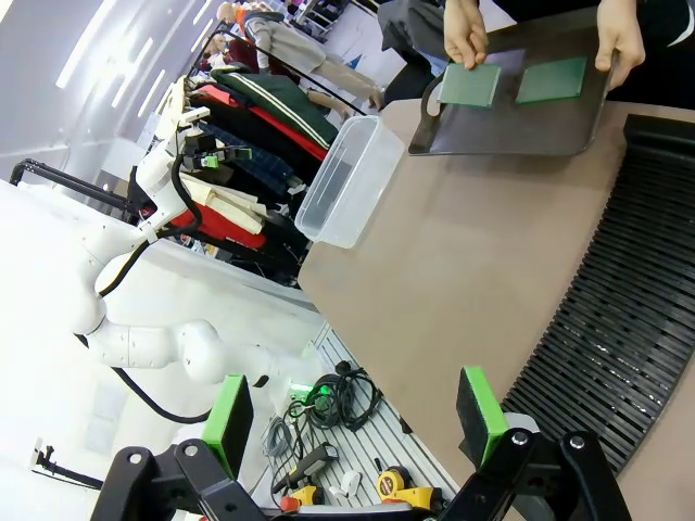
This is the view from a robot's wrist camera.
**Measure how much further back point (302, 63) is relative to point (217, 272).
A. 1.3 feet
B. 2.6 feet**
B. 2.6 feet

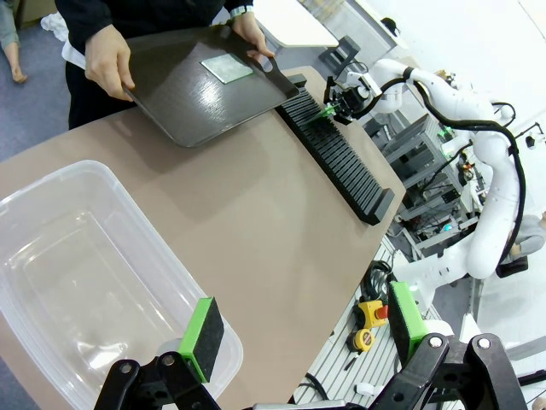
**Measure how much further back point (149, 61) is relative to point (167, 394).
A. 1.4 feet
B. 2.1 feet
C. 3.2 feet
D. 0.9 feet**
A. 1.4 feet

